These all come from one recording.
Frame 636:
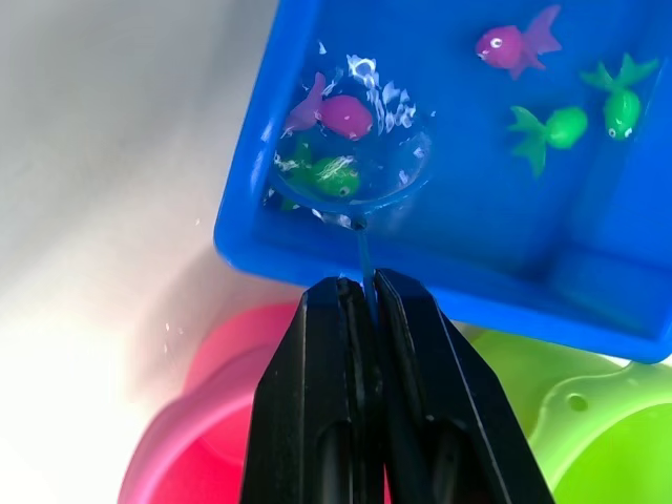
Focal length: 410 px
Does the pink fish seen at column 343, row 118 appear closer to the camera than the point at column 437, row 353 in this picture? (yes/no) No.
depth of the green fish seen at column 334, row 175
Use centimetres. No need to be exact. 17 centimetres.
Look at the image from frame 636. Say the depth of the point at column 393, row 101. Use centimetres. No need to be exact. 18 centimetres.
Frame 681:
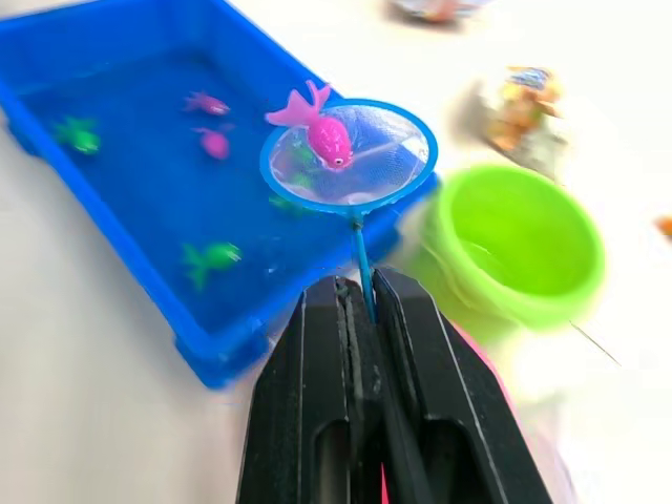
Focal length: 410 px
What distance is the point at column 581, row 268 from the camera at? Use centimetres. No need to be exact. 25 centimetres.
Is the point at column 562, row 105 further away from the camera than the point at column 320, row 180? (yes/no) Yes.
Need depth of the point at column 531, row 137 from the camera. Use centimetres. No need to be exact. 39 centimetres.
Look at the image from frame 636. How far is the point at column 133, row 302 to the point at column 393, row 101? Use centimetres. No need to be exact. 14 centimetres.
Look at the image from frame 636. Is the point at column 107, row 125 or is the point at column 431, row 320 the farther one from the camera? The point at column 107, row 125.
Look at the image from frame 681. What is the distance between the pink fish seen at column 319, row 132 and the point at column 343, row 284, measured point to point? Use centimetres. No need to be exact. 12 centimetres.
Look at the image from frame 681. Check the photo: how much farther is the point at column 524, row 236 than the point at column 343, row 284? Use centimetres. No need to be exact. 21 centimetres.
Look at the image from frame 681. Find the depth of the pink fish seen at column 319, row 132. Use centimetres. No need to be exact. 18 centimetres.
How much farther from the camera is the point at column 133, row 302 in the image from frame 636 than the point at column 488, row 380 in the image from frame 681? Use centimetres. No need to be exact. 12 centimetres.
